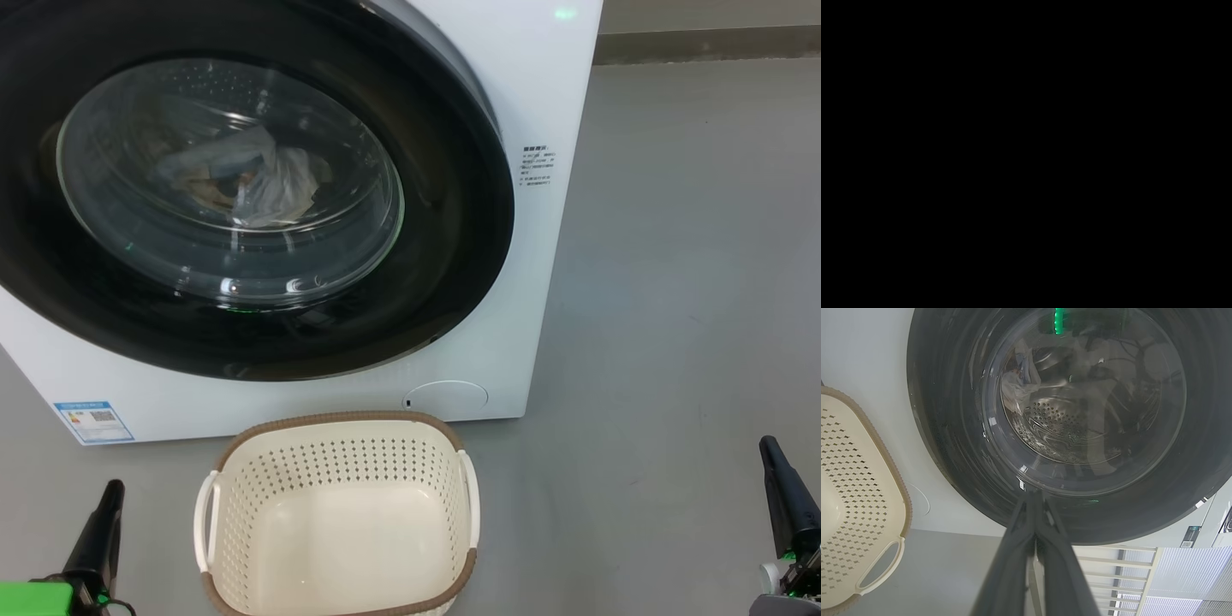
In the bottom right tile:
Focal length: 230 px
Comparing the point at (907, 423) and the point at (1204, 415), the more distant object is the point at (907, 423).
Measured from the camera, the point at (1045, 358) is 31.2 cm away.
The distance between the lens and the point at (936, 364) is 29.3 cm.
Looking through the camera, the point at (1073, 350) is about 30.7 cm away.
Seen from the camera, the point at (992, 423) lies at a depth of 36.9 cm.
